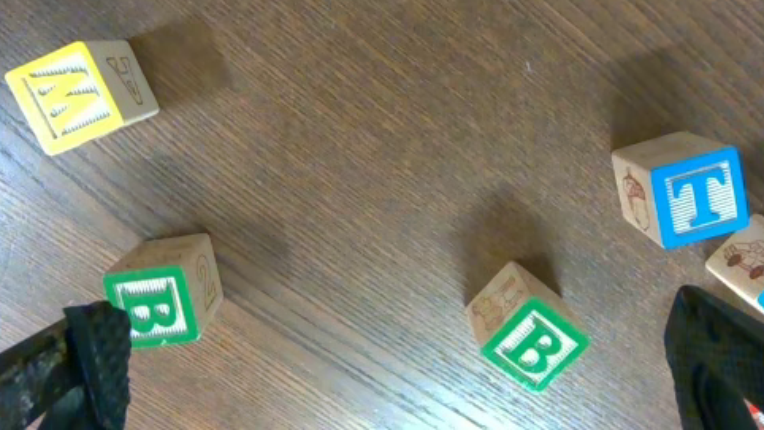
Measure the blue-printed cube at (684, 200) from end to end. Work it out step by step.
Actual size ≈ 4.1 cm
Opposite edges: (668, 136), (695, 242)
Size in the image = sqrt((695 - 668)^2 + (242 - 136)^2) = 109 px
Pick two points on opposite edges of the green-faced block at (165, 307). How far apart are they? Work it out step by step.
Actual size ≈ 3.9 cm
Opposite edges: (155, 242), (172, 344)
Size in the image = sqrt((172 - 155)^2 + (344 - 242)^2) = 103 px
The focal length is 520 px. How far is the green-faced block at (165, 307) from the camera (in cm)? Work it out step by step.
Distance from the camera = focal length * actual size / size in the image = 520 * 3.9 / 103 = 19.7 cm
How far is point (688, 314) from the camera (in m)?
0.082
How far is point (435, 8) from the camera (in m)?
0.194
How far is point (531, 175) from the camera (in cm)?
20.7
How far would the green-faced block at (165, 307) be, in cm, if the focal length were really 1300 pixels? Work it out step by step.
Distance from the camera = focal length * actual size / size in the image = 1300 * 3.9 / 103 = 49.2 cm
